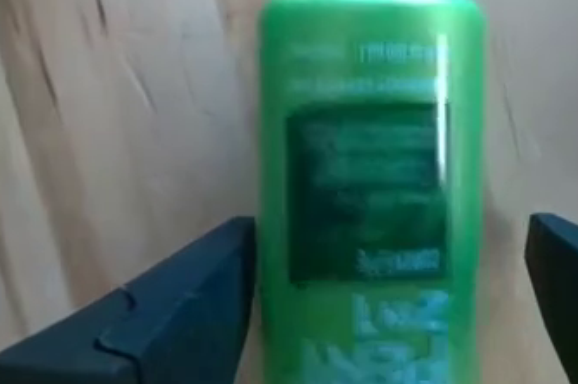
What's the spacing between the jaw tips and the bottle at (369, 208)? About 2.5 cm.
